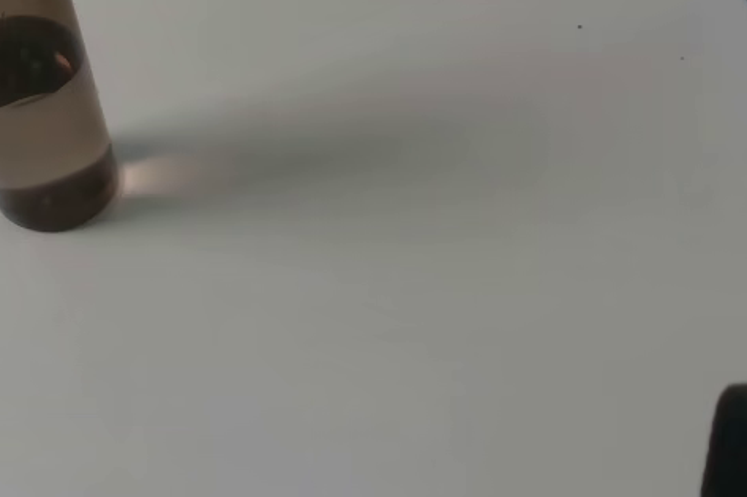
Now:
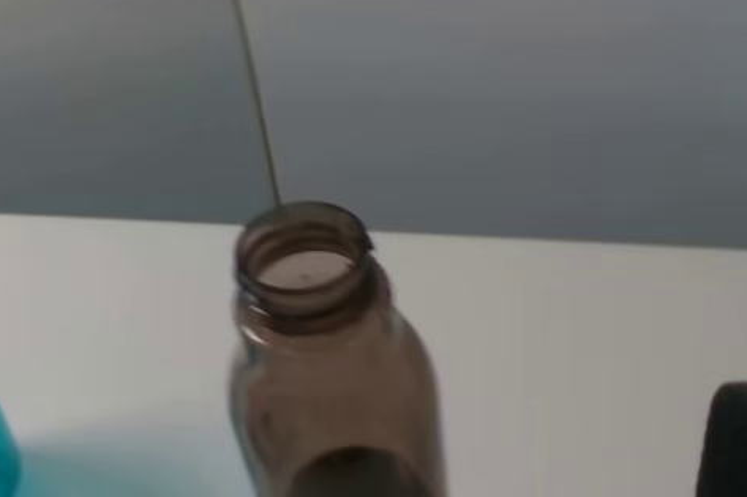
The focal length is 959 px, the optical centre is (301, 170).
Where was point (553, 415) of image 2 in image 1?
[180, 19]
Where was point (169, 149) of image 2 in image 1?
out of view
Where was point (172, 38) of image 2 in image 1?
out of view
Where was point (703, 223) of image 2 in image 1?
out of view
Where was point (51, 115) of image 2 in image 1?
out of view
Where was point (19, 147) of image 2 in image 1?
out of view
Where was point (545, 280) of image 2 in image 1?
out of view
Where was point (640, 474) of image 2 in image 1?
[246, 44]
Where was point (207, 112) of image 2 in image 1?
out of view
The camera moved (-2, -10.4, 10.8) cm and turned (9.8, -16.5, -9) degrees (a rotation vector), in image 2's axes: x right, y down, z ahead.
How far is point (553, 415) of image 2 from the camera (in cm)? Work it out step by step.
In image 1: (180, 19)
Lens distortion: small
Without the rotation = (180, 19) rotated by (-9.8, 16.5, 9) degrees = (470, 189)
Disparity in y = 189 − 415 = -226 px
Pixels from centre = 189 − 170 = 19 px
Depth = (focal length × move down − pixels from centre × move ahead) ÷ disparity = (959 × (-10.4) − 19 × 10.8) ÷ (-226) = (-9973.6 − 205.2) ÷ (-226) = -10178.8 ÷ (-226) = 45.0 cm
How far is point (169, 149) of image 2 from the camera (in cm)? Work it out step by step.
In image 1: out of view, so can't triangulate
Estimated depth ≈ 75.9 cm
